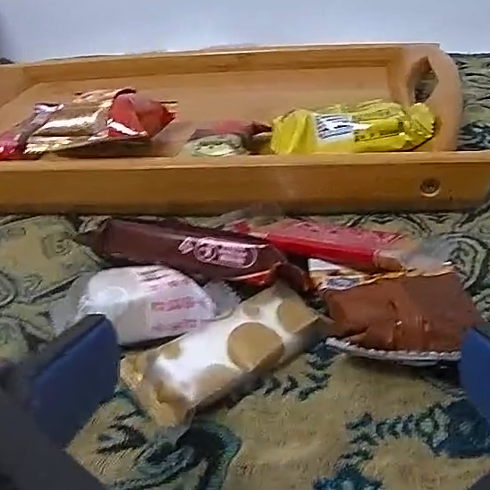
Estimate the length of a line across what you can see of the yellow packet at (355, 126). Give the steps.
Physical size ≈ 8.2 cm
Edges: (271, 129), (437, 125)
Apparent size = √((437 − 271)² + (129 − 125)²) = 166 px
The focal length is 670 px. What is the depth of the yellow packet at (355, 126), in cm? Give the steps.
Depth = focal length × physical size / apparent size = 670 × 8.2 / 166 = 33.1 cm
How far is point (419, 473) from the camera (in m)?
0.168
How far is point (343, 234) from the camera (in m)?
0.262
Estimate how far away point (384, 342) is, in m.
0.201
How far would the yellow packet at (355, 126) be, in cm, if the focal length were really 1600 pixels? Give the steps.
Depth = focal length × physical size / apparent size = 1600 × 8.2 / 166 = 79.0 cm
